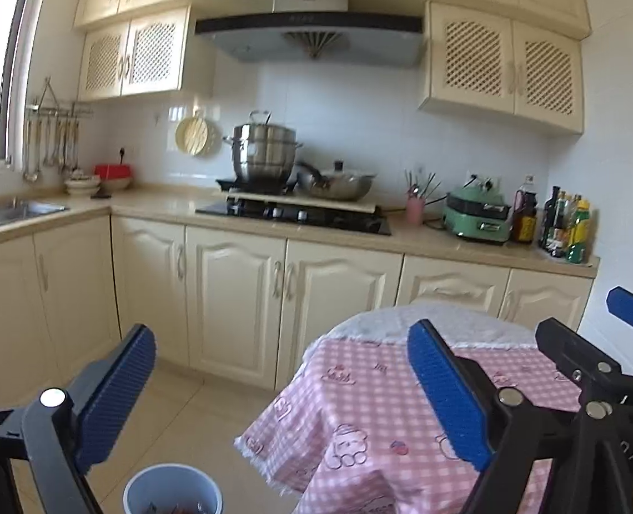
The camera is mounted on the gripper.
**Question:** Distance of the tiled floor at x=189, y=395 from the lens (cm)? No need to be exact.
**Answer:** 137 cm

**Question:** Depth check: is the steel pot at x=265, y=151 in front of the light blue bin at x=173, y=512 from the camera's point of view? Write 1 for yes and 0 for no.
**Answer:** 0

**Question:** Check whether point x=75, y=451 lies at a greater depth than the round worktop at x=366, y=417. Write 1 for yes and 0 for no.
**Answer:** 0

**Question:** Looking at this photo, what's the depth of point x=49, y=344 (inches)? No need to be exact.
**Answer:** 40 in

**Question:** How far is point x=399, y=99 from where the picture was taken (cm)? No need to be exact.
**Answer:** 151 cm

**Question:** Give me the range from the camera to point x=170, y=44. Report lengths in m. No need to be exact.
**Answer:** 1.31 m

